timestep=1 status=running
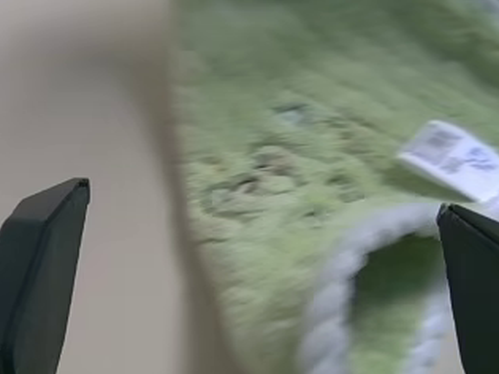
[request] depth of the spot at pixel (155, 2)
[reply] 287 mm
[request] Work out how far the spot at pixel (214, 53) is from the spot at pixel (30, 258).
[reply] 165 mm
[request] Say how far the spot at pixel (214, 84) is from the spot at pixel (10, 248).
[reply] 159 mm
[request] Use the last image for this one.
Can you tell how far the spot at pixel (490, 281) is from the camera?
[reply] 108 mm
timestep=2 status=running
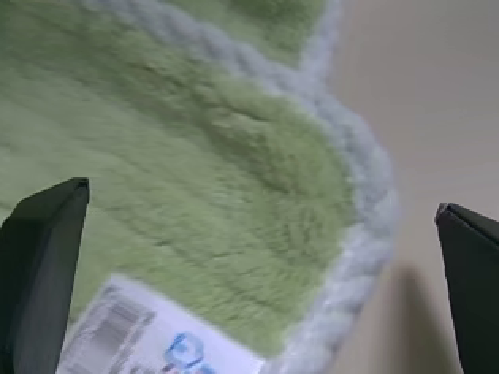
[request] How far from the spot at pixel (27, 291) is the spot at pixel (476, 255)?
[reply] 75 mm
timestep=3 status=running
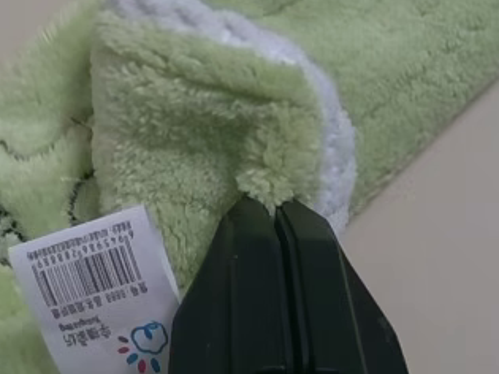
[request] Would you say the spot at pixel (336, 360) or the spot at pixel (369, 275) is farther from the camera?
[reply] The spot at pixel (369, 275)
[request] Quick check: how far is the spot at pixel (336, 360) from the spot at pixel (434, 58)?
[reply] 93 mm
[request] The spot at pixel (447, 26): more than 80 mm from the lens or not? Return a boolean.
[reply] True
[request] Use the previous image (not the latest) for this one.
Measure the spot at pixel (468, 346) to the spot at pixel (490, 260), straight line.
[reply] 19 mm
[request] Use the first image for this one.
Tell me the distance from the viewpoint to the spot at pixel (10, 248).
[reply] 93 mm
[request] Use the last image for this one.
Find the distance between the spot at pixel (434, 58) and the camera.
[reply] 151 mm
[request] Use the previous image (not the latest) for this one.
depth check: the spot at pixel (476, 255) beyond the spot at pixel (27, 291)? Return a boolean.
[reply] True
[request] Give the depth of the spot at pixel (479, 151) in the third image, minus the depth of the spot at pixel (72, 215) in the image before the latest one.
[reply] 60 mm
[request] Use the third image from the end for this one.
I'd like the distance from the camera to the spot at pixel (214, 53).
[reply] 243 mm
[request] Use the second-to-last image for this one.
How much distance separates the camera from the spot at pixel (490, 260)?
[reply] 107 mm
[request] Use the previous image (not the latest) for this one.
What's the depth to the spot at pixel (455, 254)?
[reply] 121 mm
